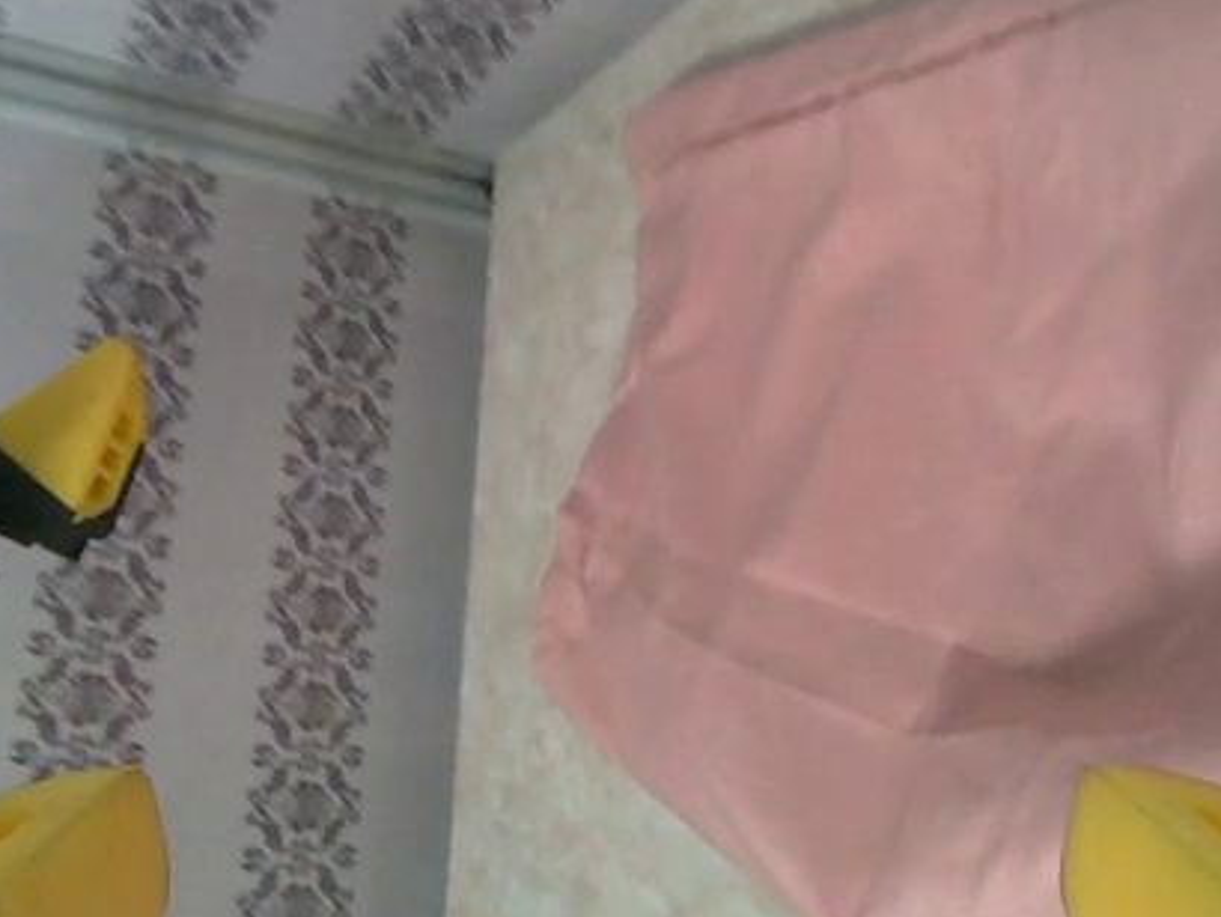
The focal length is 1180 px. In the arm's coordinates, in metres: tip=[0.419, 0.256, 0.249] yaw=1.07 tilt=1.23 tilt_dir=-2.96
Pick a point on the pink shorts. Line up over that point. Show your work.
Pink shorts: at (1055, 462)
Going straight down, the gripper lands: right of the image
Gap right in the image ≈ -0.133 m
Gap up in the image ≈ 0.101 m
Image right, in the arm's axes = (cos(yaw), sin(yaw)) = (cos(1.07), sin(1.07)) = (0.480, 0.877)
Image up, in the arm's axes = (-sin(yaw), cos(yaw)) = (-0.877, 0.480)
Move = gap right * image right + gap up * image up = -0.133 * (0.480, 0.877) + 0.101 * (-0.877, 0.480) = (-0.152, -0.068) m
Target = tip + move = (0.419, 0.256) + (-0.152, -0.068) = (0.267, 0.188) m
Length of the move = sqrt((-0.152)^2 + (-0.068)^2) = 0.167 m
Lined up before moving (within 0.02 m)? 0.167 >= 0.02, so no
